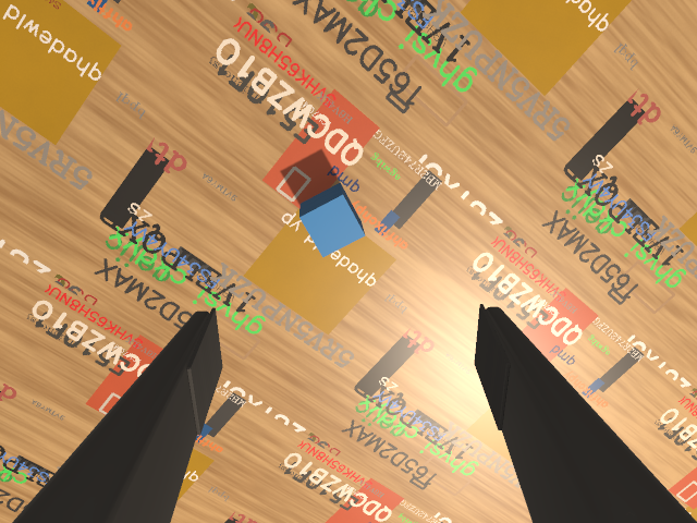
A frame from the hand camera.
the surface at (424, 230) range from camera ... 14.3 in.
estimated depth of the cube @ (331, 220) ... 12.9 in.
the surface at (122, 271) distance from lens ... 14.2 in.
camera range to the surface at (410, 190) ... 13.9 in.
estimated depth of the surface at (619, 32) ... 12.8 in.
